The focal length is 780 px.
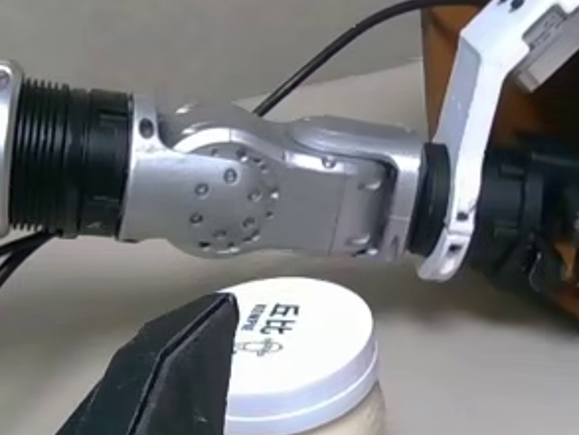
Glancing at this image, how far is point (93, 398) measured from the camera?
0.081 m

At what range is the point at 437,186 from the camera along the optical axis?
0.932 ft

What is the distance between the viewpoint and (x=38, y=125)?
0.260 m

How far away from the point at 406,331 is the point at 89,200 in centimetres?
14.5

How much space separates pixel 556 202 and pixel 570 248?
1.8 centimetres

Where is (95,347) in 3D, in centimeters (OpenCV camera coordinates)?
(-8.1, 5.5, 33.6)

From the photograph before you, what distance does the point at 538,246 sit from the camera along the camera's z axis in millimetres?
294

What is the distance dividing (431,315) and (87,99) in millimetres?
173

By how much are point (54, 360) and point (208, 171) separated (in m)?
0.118

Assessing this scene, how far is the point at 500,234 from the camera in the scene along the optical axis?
29.3 centimetres

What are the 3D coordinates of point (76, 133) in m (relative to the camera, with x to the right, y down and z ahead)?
(-0.069, -0.027, 0.263)

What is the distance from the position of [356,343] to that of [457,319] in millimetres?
162

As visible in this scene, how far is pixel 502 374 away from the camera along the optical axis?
29.9 centimetres

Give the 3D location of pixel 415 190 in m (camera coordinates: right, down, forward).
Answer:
(0.046, -0.010, 0.282)

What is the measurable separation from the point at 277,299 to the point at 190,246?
0.079m

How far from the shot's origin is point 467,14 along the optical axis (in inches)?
14.25

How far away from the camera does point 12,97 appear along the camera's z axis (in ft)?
0.837

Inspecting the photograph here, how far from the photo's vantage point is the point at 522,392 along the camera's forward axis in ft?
0.944
